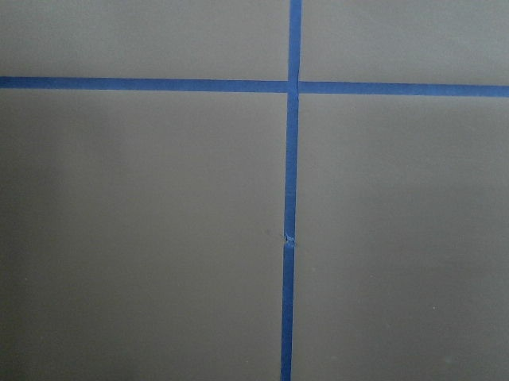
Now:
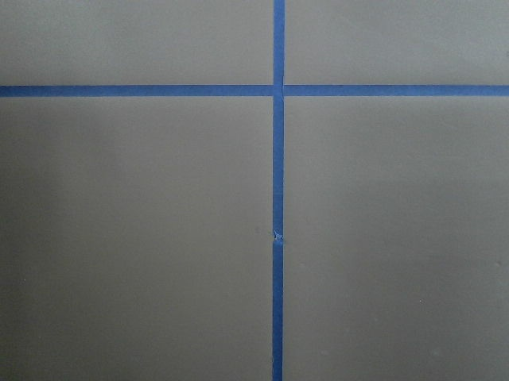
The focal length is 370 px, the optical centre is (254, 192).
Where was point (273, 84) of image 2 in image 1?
[287, 80]
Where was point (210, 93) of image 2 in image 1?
[221, 88]
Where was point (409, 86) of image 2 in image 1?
[429, 86]
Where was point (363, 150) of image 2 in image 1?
[379, 151]
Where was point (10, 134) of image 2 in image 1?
[11, 128]
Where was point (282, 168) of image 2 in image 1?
[295, 168]
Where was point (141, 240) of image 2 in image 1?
[147, 241]
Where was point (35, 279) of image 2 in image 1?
[36, 279]
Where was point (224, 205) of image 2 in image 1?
[234, 205]
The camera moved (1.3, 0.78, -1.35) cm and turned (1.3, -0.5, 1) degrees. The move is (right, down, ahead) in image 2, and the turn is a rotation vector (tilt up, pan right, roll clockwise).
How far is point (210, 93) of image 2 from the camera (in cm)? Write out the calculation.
Match in image 1: (221, 88)
Lens distortion: small
With the camera's turn undone = (221, 88) rotated by (-1.3, 0.5, -1) degrees = (223, 98)
Shift in x = 223 - 210 = 13 px
Pixels from centre = 223 - 254 = -31 px
Depth = (focal length · move right - pixels from centre · move ahead) / shift = (370 · 1.3 - (-31) · (-1.35)) / 13 = (481 - 41.85) / 13 = 439.15 / 13 = 33.8 cm
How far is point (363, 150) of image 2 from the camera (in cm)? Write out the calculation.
Match in image 1: (379, 151)
Lens distortion: small
With the camera's turn undone = (379, 151) rotated by (-1.3, 0.5, -1) degrees = (382, 157)
Shift in x = 382 - 363 = 19 px
Pixels from centre = 382 - 254 = 128 px
Depth = (focal length · move right - pixels from centre · move ahead) / shift = (370 · 1.3 - 128 · (-1.35)) / 19 = (481 - (-172.8)) / 19 = 653.8 / 19 = 34.4 cm
